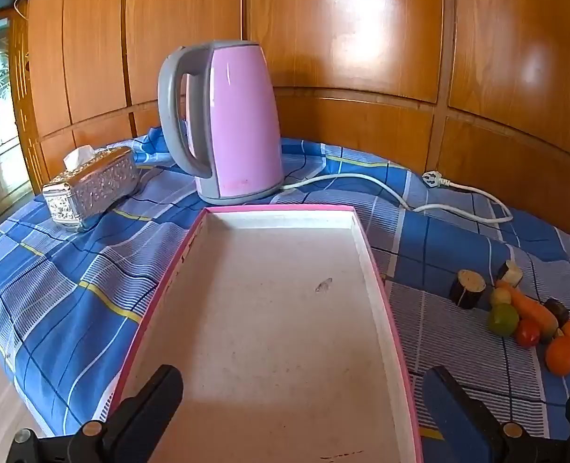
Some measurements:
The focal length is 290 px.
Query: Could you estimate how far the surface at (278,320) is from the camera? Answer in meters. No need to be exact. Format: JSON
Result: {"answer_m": 0.23}
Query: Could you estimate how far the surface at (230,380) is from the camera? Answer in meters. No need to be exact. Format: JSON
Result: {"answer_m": 0.18}
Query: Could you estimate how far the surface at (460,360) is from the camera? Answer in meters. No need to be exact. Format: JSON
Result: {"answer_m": 0.19}
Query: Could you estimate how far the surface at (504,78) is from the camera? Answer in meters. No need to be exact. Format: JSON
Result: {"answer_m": 0.35}
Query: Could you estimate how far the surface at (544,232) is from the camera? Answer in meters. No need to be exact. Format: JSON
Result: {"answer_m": 0.37}
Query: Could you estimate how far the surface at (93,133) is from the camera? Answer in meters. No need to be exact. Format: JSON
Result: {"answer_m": 0.79}
